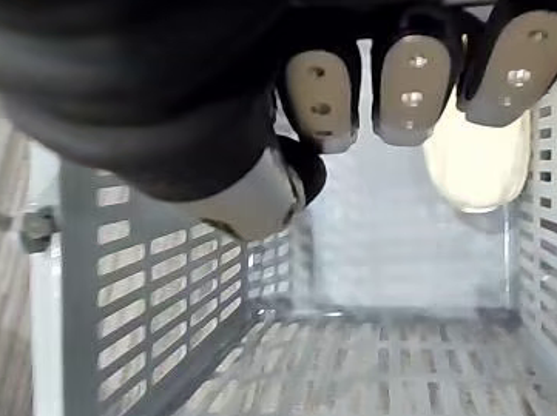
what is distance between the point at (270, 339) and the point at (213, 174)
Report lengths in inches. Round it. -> 12 in
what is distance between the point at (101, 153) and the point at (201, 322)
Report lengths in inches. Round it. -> 11 in
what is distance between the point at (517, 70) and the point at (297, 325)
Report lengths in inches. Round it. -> 12 in
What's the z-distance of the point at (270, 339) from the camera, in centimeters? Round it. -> 35 cm
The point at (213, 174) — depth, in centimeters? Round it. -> 8 cm
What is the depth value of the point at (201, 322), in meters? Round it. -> 0.32 m
